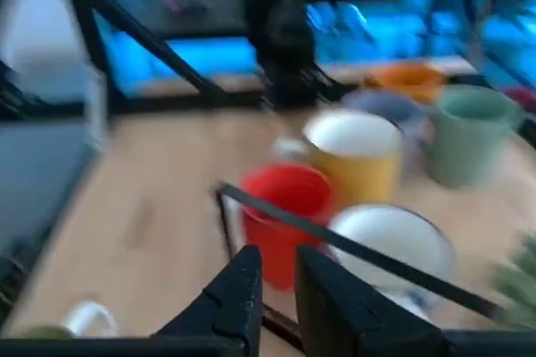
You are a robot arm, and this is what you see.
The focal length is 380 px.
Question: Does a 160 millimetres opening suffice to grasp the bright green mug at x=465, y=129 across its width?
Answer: Yes.

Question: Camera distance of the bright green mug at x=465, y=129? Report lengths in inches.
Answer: Close to 16 inches.

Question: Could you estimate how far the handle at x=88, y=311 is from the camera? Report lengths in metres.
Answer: Estimated at 0.34 metres.

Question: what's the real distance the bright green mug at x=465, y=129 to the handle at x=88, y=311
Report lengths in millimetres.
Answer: approx 432 millimetres

